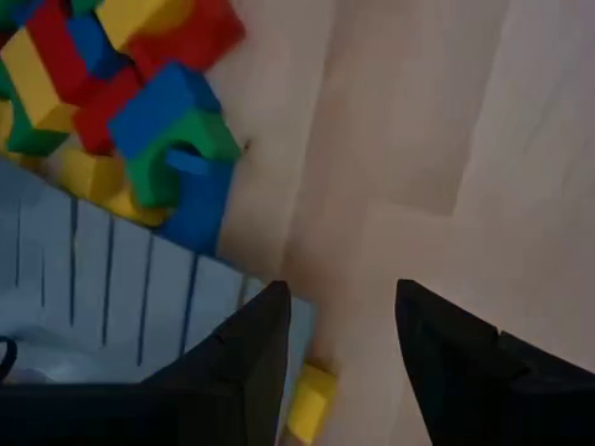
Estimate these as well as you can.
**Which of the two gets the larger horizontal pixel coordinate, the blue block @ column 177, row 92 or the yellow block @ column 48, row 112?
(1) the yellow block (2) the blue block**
(2) the blue block

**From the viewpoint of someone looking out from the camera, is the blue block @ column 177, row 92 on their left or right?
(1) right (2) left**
(2) left

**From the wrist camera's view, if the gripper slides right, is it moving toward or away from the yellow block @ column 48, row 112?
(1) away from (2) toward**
(1) away from

